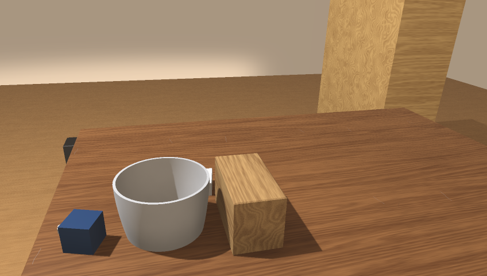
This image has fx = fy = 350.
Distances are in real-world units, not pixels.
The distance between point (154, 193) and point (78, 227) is 11 cm.
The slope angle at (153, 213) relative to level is 87°.
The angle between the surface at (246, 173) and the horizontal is 0°.
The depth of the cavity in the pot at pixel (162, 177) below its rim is 6 cm.
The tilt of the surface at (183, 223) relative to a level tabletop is 83°.
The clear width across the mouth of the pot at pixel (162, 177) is 10 cm.
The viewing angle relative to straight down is 67°.
